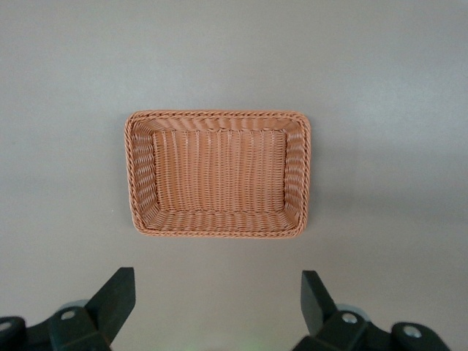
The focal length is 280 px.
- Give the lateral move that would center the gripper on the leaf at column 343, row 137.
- The camera can't see the leaf from here.
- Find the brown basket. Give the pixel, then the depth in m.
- column 142, row 175, 0.568m
